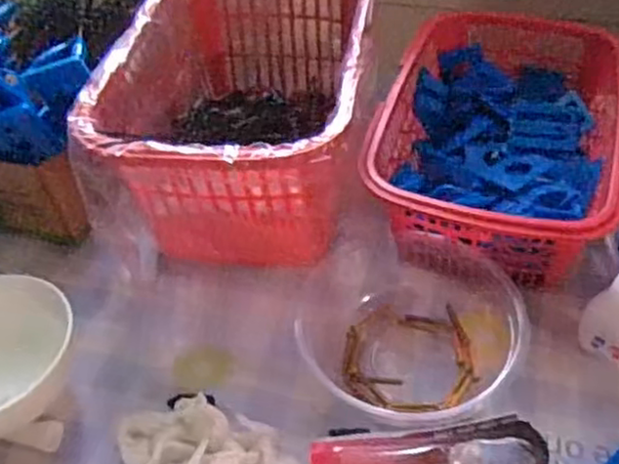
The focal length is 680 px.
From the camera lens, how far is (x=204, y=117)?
480mm

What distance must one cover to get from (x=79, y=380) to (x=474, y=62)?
0.334 m

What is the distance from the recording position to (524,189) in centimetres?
41.9

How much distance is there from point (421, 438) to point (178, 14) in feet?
1.067

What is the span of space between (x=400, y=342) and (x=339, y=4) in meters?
0.262

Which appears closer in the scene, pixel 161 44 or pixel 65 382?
pixel 65 382

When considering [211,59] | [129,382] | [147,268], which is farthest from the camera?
[211,59]

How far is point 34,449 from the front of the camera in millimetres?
353

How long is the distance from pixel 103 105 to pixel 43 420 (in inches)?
6.68

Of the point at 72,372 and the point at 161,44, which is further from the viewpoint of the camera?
the point at 161,44

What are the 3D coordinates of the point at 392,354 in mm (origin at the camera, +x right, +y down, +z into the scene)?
(46, 67, 374)

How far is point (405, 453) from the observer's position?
13.18 inches

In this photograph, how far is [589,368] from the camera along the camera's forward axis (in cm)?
36.9

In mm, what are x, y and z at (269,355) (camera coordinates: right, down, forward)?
(-22, 69, 389)

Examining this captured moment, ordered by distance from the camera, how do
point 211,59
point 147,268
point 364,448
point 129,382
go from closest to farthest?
point 364,448
point 129,382
point 147,268
point 211,59

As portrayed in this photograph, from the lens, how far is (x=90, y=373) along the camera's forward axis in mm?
384

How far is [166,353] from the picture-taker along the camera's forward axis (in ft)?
1.295

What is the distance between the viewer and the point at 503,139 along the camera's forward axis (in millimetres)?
461

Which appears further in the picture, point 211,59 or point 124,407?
point 211,59

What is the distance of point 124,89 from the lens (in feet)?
1.349

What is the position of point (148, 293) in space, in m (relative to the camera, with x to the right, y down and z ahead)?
(-0.098, 0.037, 0.424)

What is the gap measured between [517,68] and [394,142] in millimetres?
121

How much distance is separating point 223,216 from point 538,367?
7.74 inches
